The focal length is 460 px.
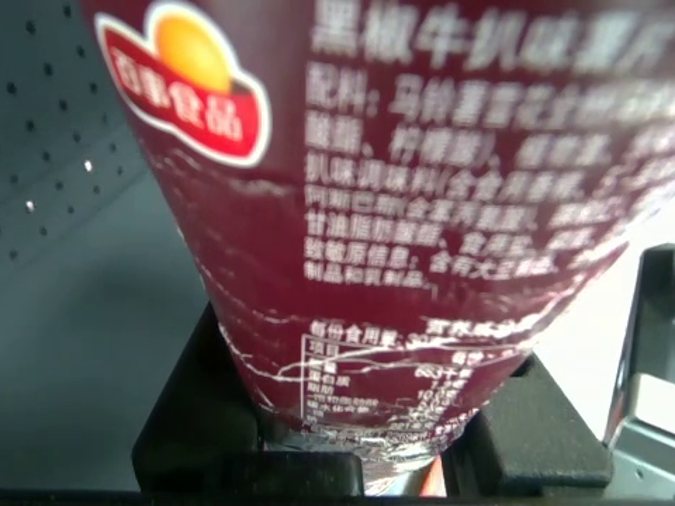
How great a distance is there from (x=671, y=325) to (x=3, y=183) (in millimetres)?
648

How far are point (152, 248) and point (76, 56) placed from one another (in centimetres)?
15.8

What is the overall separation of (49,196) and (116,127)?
2.71 inches

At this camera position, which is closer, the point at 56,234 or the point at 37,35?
the point at 37,35

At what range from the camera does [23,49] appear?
242 millimetres

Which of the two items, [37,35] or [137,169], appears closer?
[37,35]

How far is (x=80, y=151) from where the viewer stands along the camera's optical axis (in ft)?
1.011

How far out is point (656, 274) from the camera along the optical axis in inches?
23.05

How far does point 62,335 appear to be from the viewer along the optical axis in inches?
13.15

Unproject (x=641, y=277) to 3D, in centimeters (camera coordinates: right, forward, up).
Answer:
(37.5, 59.0, -3.1)

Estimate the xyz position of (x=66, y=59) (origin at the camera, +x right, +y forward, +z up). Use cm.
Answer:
(-16.5, 26.8, 11.8)

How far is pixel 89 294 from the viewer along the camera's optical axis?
0.346 m

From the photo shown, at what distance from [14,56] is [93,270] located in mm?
162

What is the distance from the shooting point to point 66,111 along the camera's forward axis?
285mm

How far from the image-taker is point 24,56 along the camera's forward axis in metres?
0.245

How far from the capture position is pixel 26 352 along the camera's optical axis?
0.319m

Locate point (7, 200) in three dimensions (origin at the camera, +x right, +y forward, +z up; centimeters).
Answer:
(-20.7, 27.3, 3.3)

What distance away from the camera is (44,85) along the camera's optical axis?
0.262 metres

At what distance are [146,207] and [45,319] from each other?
0.384ft

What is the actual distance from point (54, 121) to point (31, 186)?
0.146 ft
